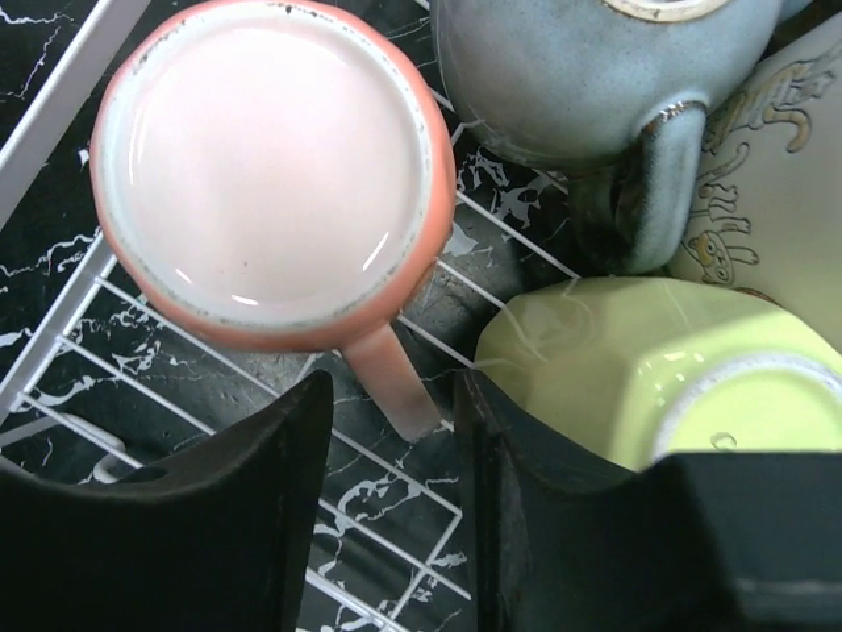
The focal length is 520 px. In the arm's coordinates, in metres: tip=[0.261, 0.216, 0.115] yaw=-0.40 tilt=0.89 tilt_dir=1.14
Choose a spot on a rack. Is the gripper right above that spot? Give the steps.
Rack: at (92, 270)
Where the gripper would land: (393, 379)
Gap right in the image ≈ -0.111 m
Gap up in the image ≈ 0.036 m
Image right, in the arm's axes = (cos(yaw), sin(yaw)) = (cos(-0.40), sin(-0.40)) = (0.921, -0.389)
Image up, in the arm's axes = (-sin(yaw), cos(yaw)) = (0.389, 0.921)
Move = gap right · image right + gap up · image up = -0.111 · (0.921, -0.389) + 0.036 · (0.389, 0.921) = (-0.088, 0.076) m
Goal = tip + move = (0.261, 0.216) + (-0.088, 0.076) = (0.173, 0.292) m
Length of the move = √((-0.088)² + 0.076²) = 0.116 m
Lined up (within 0.02 m)? 0.116 ≥ 0.02, so no
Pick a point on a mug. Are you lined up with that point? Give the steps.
Mug: at (272, 165)
Where the gripper would land: (393, 379)
Gap right in the image ≈ -0.026 m
Gap up in the image ≈ 0.050 m
Image right, in the arm's axes = (cos(yaw), sin(yaw)) = (cos(-0.40), sin(-0.40)) = (0.921, -0.389)
Image up, in the arm's axes = (-sin(yaw), cos(yaw)) = (0.389, 0.921)
Move = gap right · image right + gap up · image up = -0.026 · (0.921, -0.389) + 0.050 · (0.389, 0.921) = (-0.004, 0.056) m
Goal = tip + move = (0.261, 0.216) + (-0.004, 0.056) = (0.257, 0.272) m
Length of the move = √((-0.004)² + 0.056²) = 0.056 m
Lined up (within 0.02 m)? 0.056 ≥ 0.02, so no
